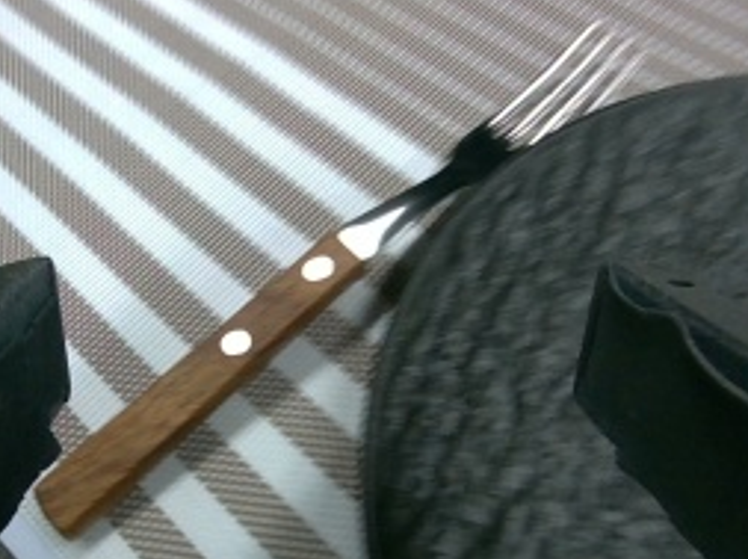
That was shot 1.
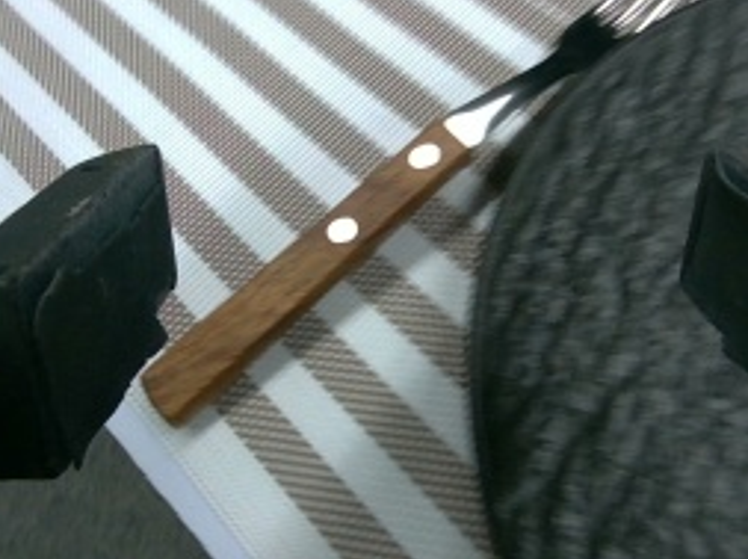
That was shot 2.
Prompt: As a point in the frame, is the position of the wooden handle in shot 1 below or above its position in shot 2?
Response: below

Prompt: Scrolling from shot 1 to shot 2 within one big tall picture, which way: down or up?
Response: down

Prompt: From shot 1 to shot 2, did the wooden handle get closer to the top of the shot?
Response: yes

